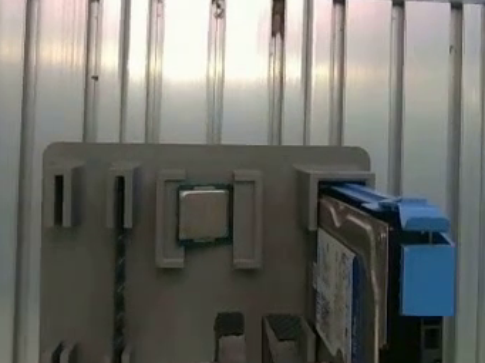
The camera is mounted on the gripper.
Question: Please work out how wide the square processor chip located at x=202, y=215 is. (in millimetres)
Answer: 32 millimetres.

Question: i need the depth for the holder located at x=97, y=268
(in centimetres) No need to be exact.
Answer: 35 centimetres.

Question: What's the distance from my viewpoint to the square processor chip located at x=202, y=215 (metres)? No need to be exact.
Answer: 0.35 metres.

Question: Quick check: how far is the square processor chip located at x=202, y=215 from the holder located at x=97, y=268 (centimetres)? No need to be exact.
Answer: 7 centimetres.

